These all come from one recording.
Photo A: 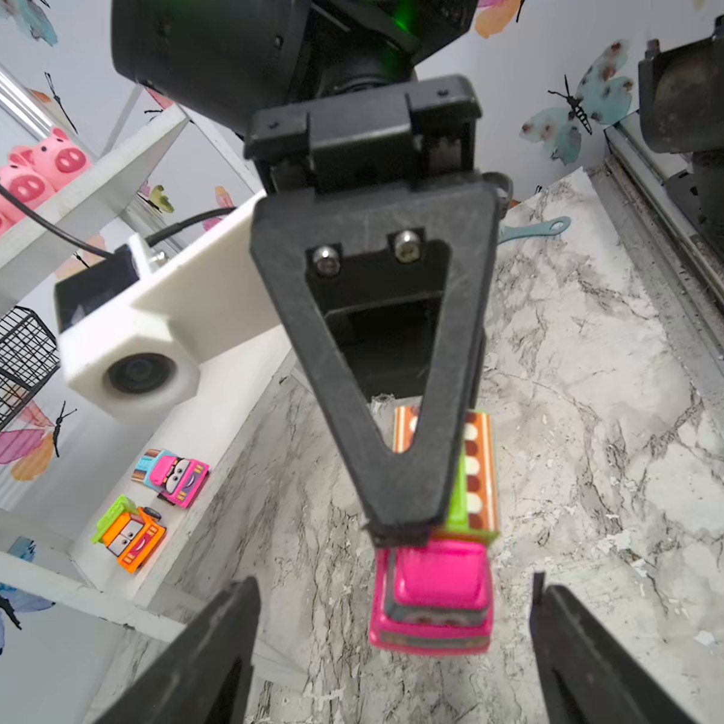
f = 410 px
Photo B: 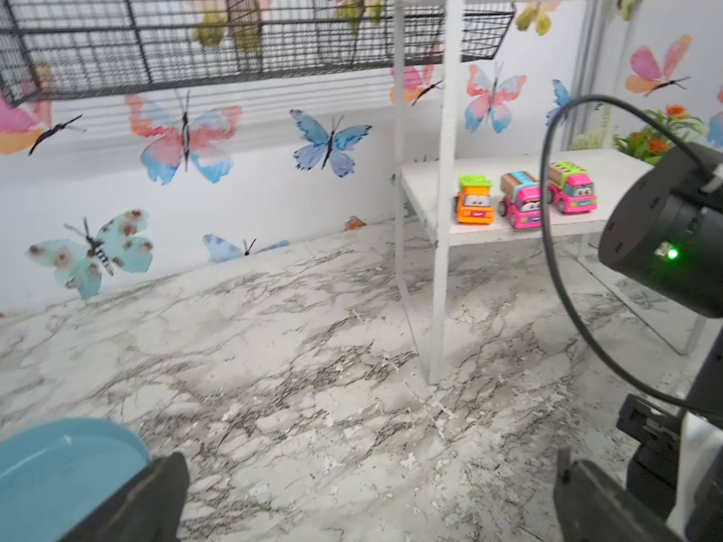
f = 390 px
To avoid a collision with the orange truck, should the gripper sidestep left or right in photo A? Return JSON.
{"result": "right"}
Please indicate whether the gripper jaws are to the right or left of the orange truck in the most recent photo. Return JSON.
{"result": "left"}
